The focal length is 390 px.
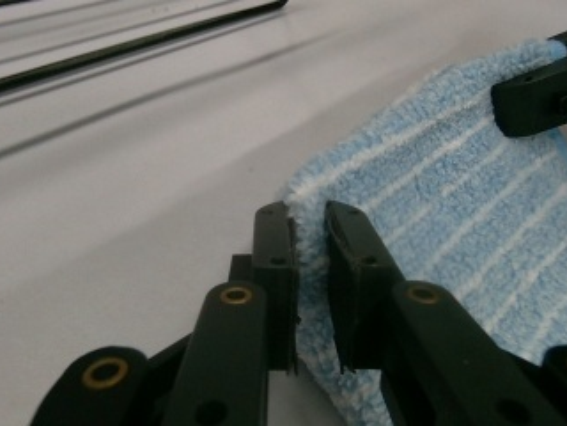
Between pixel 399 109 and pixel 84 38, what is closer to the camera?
pixel 399 109

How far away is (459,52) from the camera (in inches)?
9.01

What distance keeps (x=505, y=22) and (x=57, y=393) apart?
315 millimetres

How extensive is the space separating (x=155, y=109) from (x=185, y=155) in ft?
0.078

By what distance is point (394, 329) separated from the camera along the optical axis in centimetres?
6.8

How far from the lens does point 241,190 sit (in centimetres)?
14.2

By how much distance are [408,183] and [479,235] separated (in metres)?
0.030

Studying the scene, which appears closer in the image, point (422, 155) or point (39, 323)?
point (39, 323)

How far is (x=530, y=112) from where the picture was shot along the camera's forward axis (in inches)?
5.58

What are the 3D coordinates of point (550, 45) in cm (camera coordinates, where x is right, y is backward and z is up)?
(9.9, -14.5, 6.2)

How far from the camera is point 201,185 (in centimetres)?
13.8

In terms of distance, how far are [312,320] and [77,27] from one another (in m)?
0.150

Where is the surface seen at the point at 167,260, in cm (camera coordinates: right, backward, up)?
(-3.8, -12.3, -1.5)

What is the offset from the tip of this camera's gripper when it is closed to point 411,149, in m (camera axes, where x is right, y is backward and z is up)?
(0.037, -0.015, 0.028)

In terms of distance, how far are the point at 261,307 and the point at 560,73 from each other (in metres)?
0.132

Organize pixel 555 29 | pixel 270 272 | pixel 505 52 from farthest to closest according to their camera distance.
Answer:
1. pixel 555 29
2. pixel 505 52
3. pixel 270 272

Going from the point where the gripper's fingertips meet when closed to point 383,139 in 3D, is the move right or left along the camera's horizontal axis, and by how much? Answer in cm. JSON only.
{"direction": "right", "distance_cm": 2.6}

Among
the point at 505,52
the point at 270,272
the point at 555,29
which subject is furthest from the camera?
the point at 555,29

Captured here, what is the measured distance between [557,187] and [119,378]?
0.174 metres

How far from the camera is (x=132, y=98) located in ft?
0.480

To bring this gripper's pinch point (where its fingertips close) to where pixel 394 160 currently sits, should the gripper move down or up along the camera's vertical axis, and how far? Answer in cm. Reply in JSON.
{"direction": "up", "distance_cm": 2.4}

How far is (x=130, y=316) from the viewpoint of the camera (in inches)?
4.40

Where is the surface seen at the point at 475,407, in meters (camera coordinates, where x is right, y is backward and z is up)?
(0.023, -0.047, -0.024)

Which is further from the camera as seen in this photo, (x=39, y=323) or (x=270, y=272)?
(x=39, y=323)

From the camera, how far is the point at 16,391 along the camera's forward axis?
9.6cm

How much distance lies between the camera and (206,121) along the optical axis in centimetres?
15.2

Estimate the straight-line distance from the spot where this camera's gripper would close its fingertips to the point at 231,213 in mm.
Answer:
34
